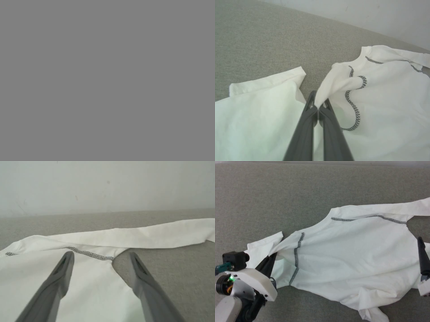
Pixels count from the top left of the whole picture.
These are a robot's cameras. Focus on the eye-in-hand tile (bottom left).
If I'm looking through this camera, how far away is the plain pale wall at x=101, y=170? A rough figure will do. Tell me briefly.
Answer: 43 centimetres from the camera.
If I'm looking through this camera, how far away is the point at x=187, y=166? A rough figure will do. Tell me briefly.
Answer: 39 centimetres from the camera.
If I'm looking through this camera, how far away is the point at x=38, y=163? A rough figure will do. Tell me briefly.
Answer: 44 centimetres from the camera.
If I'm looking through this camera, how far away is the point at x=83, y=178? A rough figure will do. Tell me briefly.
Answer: 46 centimetres from the camera.
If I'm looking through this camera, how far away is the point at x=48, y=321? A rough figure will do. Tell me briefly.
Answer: 6 centimetres from the camera.
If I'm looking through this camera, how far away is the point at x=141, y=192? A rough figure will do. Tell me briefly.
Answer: 46 centimetres from the camera.
